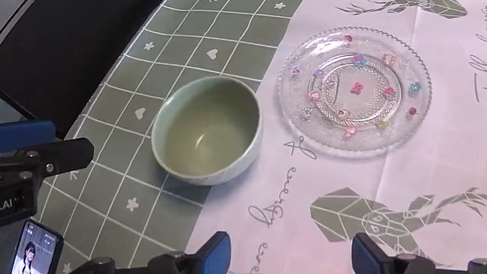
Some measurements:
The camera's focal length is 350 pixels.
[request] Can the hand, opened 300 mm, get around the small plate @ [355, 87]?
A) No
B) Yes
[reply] B)
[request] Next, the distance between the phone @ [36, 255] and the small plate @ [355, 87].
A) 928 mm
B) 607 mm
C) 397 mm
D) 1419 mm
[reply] C)
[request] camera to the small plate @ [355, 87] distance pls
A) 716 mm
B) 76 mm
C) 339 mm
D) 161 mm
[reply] C)
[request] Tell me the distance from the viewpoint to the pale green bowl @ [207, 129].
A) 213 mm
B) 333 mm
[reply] B)
